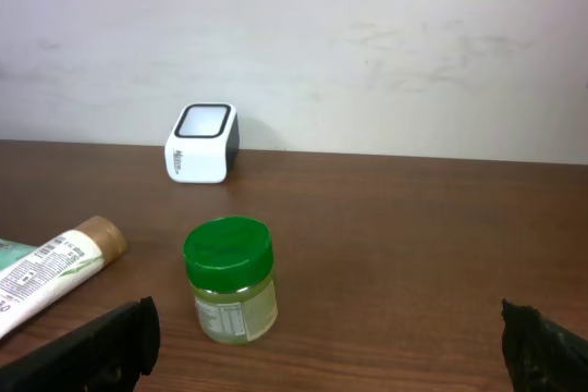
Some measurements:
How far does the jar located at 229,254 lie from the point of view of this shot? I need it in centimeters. 25.5 centimeters.
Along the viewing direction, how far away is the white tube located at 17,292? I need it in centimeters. Close to 29.0 centimeters.
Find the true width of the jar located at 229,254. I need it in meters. roughly 0.060 meters
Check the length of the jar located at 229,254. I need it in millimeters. around 101 millimeters
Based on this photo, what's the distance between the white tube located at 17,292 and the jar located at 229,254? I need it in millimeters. Looks like 192 millimeters.
